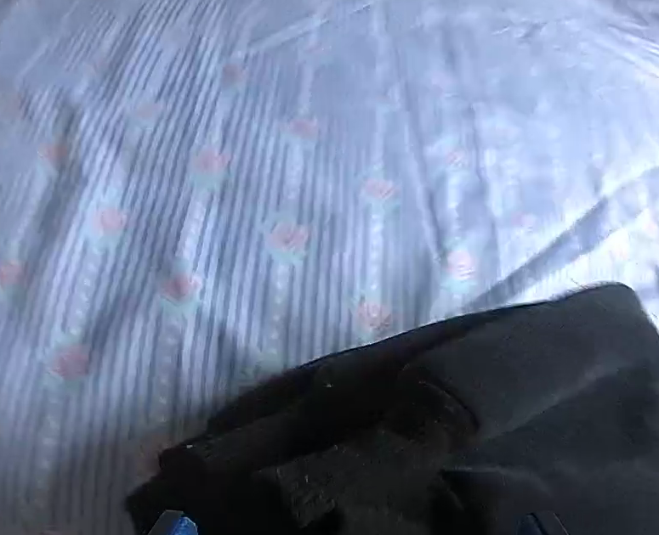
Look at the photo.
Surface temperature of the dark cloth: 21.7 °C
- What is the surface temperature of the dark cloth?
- 21.7 °C
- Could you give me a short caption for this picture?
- A dark piece of clothing rests on a striped, floral-patterned sheet.
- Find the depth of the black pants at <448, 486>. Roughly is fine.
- 16cm or so.
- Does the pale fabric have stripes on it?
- Yes, it has stripes running along it.
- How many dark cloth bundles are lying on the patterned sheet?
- Just one.
